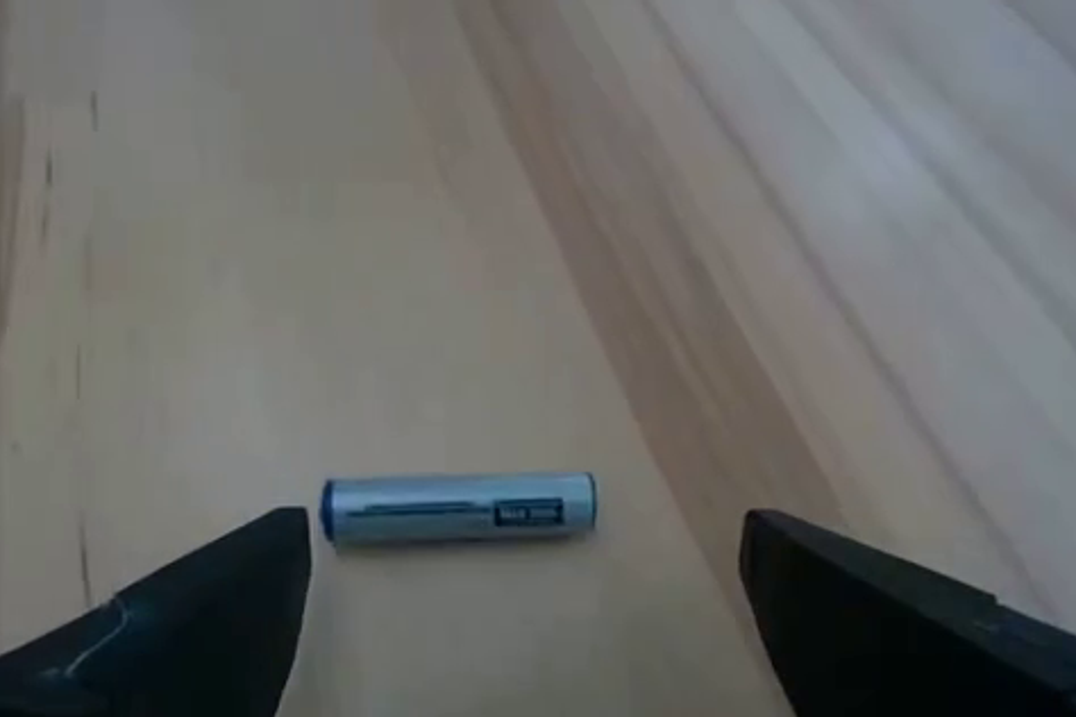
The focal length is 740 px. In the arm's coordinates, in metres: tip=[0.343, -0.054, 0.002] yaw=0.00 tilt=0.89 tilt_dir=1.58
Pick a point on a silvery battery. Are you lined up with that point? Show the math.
Silvery battery: at (493, 507)
Where the gripper would land if lowered straight down: (516, 567)
Gap right in the image ≈ -0.004 m
Gap up in the image ≈ 0.007 m
Image right, in the arm's axes = (cos(yaw), sin(yaw)) = (cos(0.00), sin(0.00)) = (1.000, 0.000)
Image up, in the arm's axes = (-sin(yaw), cos(yaw)) = (0.000, 1.000)
Move = gap right × image right + gap up × image up = -0.004 × (1.000, 0.000) + 0.007 × (0.000, 1.000) = (-0.004, 0.007) m
Target = tip + move = (0.343, -0.054) + (-0.004, 0.007) = (0.339, -0.047) m
Distance to move = √((-0.004)² + 0.007²) = 0.008 m
Lined up (within 0.02 m)? 0.008 < 0.02, so yes
